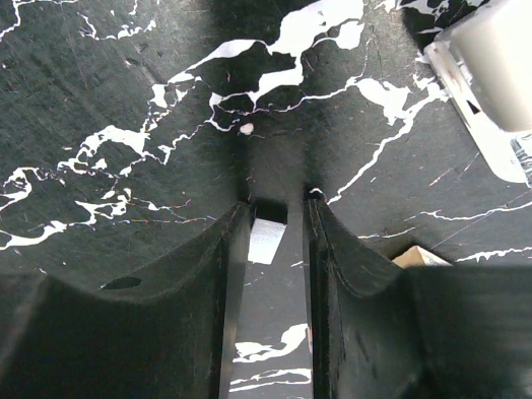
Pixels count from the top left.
Input: How much lateral travel brings the tool tip in line with the stapler @ (528, 67), in inches?
Output: 1.3 right
